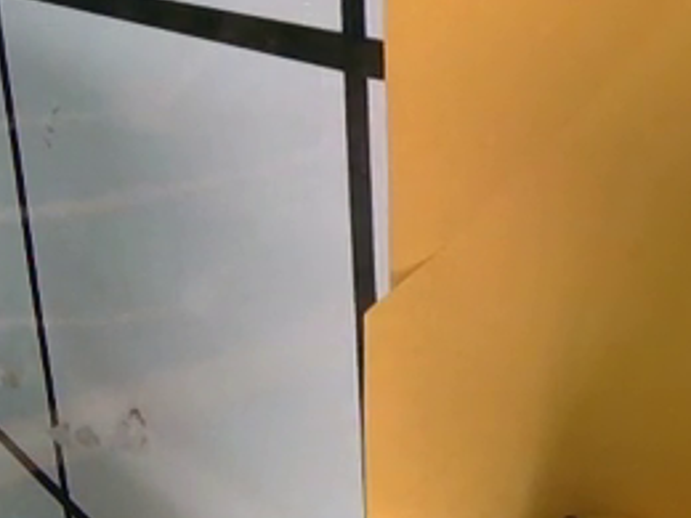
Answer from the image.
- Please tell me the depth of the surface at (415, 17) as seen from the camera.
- 0.091 m or so.
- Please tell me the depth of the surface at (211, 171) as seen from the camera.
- 0.136 m or so.
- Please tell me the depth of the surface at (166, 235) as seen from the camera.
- 0.151 m or so.
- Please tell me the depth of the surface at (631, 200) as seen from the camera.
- 0.078 m or so.
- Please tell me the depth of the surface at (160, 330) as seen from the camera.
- 0.161 m or so.
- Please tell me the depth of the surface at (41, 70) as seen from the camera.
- 0.174 m or so.
